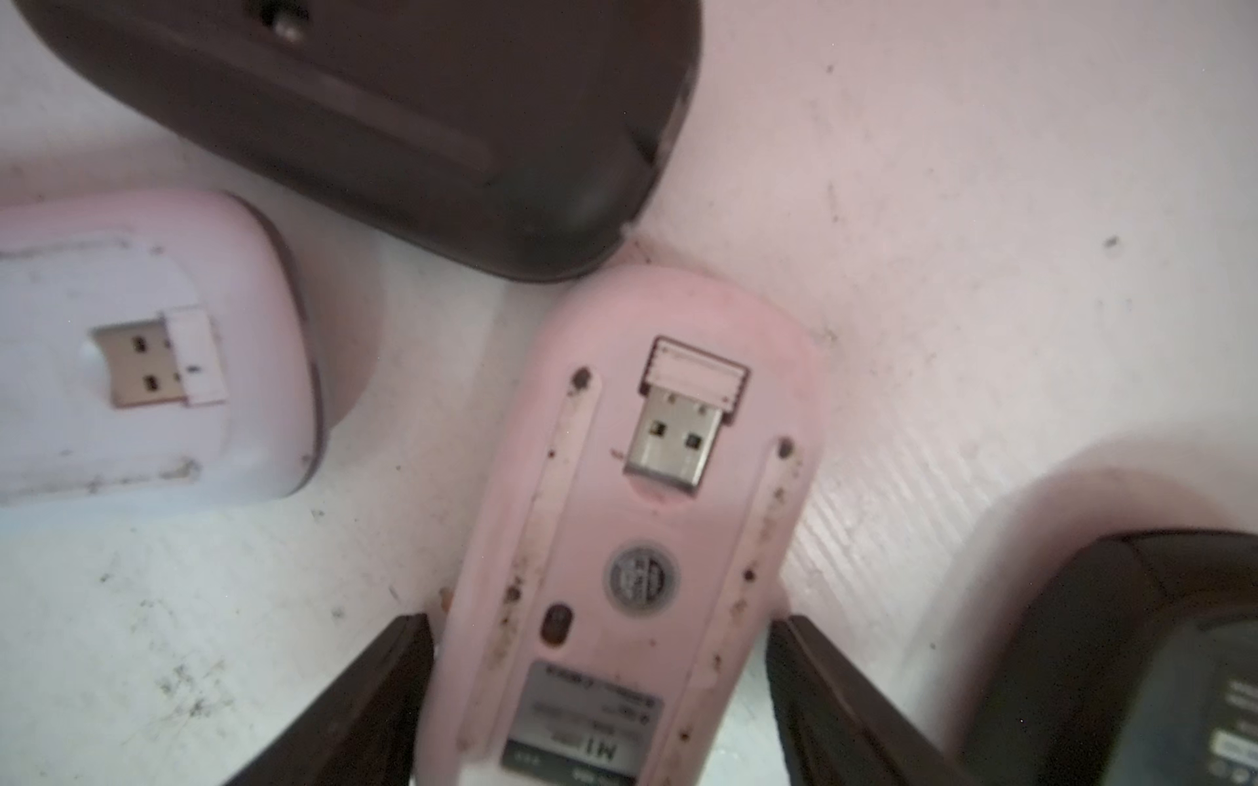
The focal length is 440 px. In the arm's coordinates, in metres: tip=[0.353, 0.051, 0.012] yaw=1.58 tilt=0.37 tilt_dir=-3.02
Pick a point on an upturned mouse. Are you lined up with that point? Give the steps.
Upturned mouse: at (634, 531)
Going straight down, the gripper lands at: (610, 635)
Error right in the image ≈ 0.004 m
Error up in the image ≈ 0.031 m
Image right, in the arm's axes = (cos(yaw), sin(yaw)) = (cos(1.58), sin(1.58)) = (-0.009, 1.000)
Image up, in the arm's axes = (-sin(yaw), cos(yaw)) = (-1.000, -0.009)
Move = error right × image right + error up × image up = 0.004 × (-0.009, 1.000) + 0.031 × (-1.000, -0.009) = (-0.031, 0.004) m
Goal = tip + move = (0.353, 0.051) + (-0.031, 0.004) = (0.322, 0.055) m
Length of the move = √((-0.031)² + 0.004²) = 0.031 m
Lined up (within 0.02 m)? 0.031 ≥ 0.02, so no
